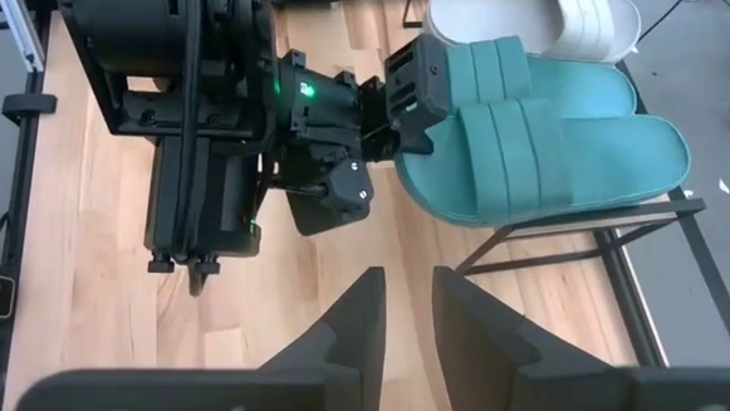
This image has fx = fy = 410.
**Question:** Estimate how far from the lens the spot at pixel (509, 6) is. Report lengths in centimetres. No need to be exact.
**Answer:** Roughly 43 centimetres from the viewpoint.

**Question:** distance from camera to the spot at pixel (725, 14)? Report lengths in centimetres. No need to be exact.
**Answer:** That's 191 centimetres.

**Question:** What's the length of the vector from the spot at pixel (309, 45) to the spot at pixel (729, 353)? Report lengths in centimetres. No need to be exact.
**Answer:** I get 168 centimetres.

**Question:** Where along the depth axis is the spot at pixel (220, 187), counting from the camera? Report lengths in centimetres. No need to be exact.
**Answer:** Depth: 22 centimetres.

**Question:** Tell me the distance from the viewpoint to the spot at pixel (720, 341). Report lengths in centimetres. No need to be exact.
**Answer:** About 135 centimetres from the camera.

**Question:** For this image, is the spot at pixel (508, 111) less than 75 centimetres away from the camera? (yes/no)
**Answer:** Yes

